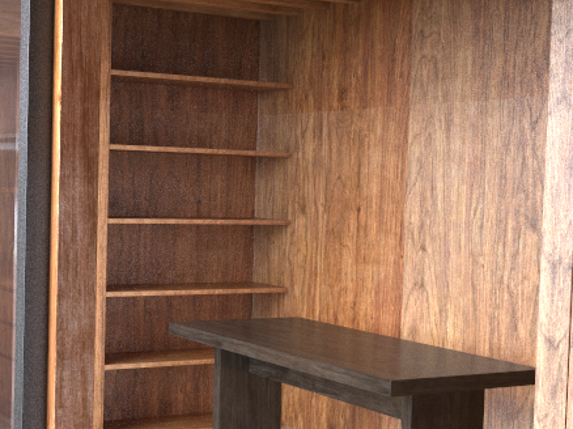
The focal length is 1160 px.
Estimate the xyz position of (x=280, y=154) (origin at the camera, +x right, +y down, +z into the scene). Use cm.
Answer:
(-3, -33, 644)

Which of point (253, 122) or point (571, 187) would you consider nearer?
point (571, 187)

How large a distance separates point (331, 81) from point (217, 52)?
824 millimetres

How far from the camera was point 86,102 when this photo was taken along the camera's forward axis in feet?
8.94

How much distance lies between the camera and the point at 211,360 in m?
6.26

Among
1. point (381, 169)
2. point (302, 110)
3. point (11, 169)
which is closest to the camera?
point (11, 169)

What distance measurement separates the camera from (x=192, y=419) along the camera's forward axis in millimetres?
6486

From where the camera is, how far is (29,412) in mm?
2734

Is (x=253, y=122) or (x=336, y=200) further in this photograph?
(x=253, y=122)

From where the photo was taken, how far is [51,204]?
2.73m

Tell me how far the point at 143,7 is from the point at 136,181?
3.10 ft

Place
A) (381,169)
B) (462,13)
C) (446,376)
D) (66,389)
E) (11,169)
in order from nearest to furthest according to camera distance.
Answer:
1. (66,389)
2. (11,169)
3. (446,376)
4. (462,13)
5. (381,169)

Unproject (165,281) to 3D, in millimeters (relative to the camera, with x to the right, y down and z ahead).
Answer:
(-685, 381, 6531)

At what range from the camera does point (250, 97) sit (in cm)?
678

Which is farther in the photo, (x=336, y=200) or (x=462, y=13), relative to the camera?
(x=336, y=200)

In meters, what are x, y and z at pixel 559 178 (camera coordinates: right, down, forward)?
(0.84, -0.11, 3.63)

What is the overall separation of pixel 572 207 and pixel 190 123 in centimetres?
335

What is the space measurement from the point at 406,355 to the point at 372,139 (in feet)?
5.40

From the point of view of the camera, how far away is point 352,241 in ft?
19.6

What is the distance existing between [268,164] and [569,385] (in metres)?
3.37

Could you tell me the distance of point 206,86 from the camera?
6.52m

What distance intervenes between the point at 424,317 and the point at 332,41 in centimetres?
161

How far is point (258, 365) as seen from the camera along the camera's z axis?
17.3ft
